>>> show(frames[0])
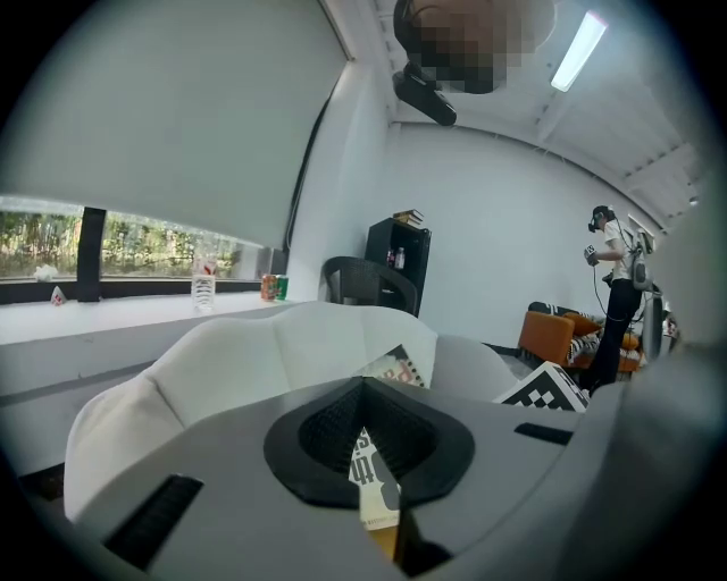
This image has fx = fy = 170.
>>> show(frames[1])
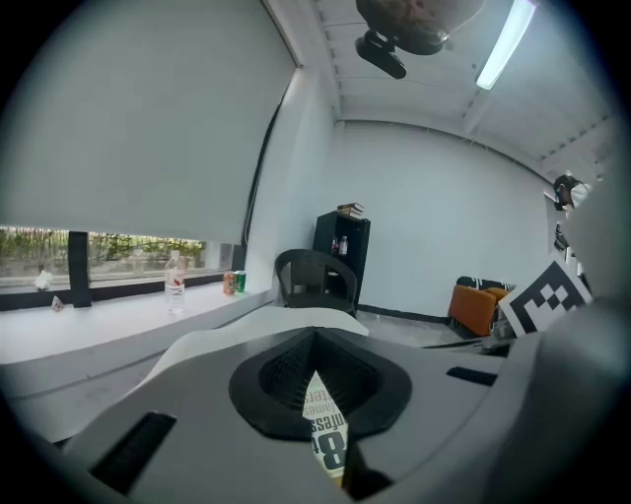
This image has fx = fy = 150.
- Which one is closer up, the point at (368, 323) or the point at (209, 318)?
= point at (209, 318)
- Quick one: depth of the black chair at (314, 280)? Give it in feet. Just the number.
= 3.7
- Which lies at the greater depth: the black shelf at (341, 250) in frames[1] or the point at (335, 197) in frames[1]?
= point at (335, 197) in frames[1]
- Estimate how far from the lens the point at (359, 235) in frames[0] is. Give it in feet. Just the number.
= 4.9
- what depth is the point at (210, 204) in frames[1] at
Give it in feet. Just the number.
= 2.3
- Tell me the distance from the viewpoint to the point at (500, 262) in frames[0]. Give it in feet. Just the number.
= 5.4
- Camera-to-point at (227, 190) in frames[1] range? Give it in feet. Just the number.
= 2.6
